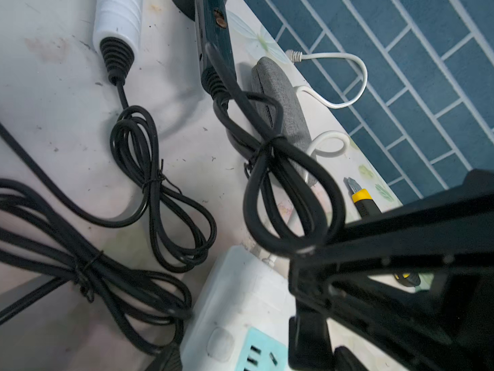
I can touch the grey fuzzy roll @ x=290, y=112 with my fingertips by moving 3.7 cm right, 7.3 cm up and 19.2 cm forward.
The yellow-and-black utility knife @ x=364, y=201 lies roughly 27.6 cm from the fingertips.
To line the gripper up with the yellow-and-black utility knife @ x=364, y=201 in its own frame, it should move 15.3 cm right and 3.6 cm down.
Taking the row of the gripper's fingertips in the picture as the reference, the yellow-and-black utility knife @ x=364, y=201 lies above it.
